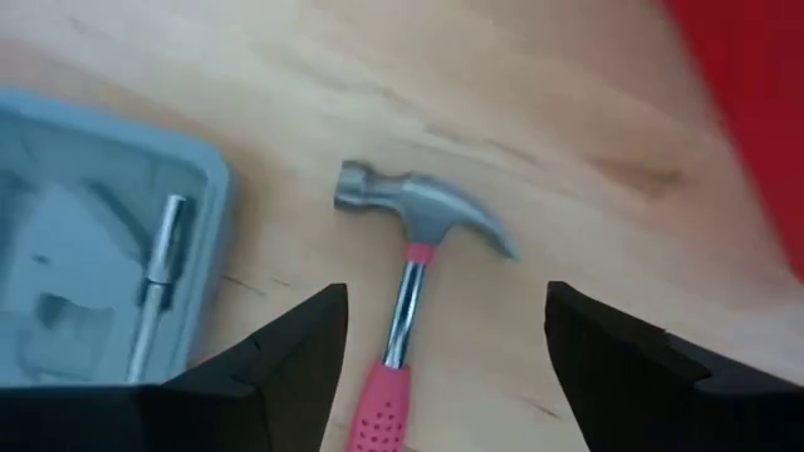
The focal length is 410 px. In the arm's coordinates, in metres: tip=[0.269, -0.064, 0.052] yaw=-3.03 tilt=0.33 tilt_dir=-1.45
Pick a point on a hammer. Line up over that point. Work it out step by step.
Hammer: at (403, 319)
Where the gripper would land: (429, 269)
Offset right in the picture ≈ -0.010 m
Offset up in the picture ≈ -0.021 m
Picture right, in the arm's axes = (cos(yaw), sin(yaw)) = (cos(-3.03), sin(-3.03)) = (-0.994, -0.111)
Picture up, in the arm's axes = (-sin(yaw), cos(yaw)) = (0.111, -0.994)
Move = offset right * picture right + offset up * picture up = -0.010 * (-0.994, -0.111) + (-0.021) * (0.111, -0.994) = (0.008, 0.022) m
Goal = tip + move = (0.269, -0.064) + (0.008, 0.022) = (0.277, -0.042) m
Distance to move = sqrt(0.008^2 + 0.022^2) = 0.023 m
Already lined up (within 0.02 m)? 0.023 >= 0.02, so no
